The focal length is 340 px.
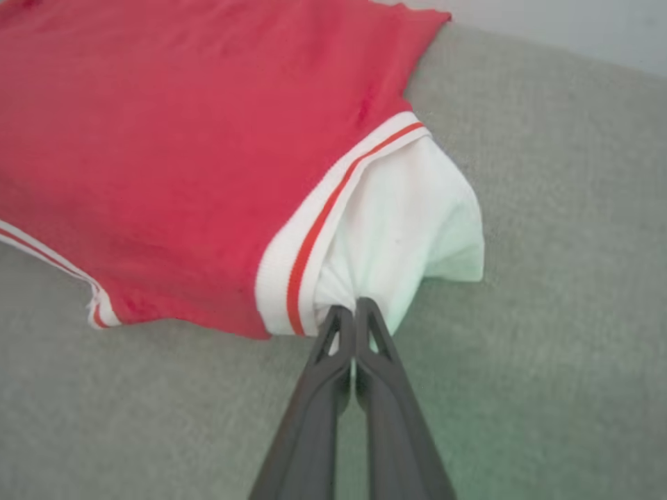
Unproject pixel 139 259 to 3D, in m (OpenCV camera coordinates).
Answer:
(-0.094, 0.005, 0.166)

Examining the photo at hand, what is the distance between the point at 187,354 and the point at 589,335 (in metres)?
0.20

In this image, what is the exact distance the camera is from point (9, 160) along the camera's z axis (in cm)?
19.2

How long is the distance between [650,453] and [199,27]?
363 millimetres

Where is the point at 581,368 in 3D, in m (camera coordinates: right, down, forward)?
(0.118, 0.057, 0.156)

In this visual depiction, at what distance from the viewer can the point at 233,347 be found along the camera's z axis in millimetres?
176

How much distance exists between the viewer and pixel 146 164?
18.8 centimetres

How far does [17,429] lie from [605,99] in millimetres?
404

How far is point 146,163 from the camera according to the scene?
0.19 meters

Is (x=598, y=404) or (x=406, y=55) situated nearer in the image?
(x=598, y=404)

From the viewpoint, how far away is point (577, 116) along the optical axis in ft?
0.70

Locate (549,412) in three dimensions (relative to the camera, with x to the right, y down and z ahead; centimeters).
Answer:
(9.9, 7.5, 15.1)

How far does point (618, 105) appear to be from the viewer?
0.712 ft

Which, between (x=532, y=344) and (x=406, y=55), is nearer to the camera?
(x=532, y=344)

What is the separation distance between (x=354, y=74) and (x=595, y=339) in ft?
0.66

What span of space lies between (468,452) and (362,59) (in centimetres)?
23.3

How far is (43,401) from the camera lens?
177 mm

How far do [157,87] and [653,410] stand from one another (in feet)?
1.06

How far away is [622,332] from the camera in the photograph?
160mm

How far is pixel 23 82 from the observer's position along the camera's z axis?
22.3cm

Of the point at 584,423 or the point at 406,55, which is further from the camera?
the point at 406,55
